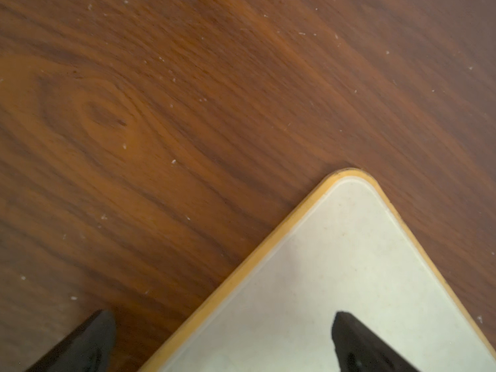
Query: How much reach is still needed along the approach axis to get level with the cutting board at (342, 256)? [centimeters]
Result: Approximately 4 cm
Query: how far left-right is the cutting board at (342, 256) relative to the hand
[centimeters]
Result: Right 7 cm
